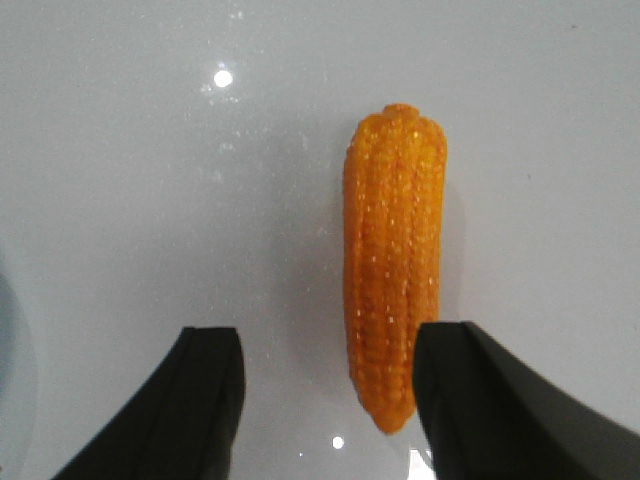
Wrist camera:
What distance separates point (26, 43) from point (86, 74) (centimetres)? Number only.
4.4
Which is at a greater distance from the camera, point (26, 43) or point (501, 248)?
point (26, 43)
So how far away from us is point (212, 207) in this picture (centimetres)? Number only.
25.6
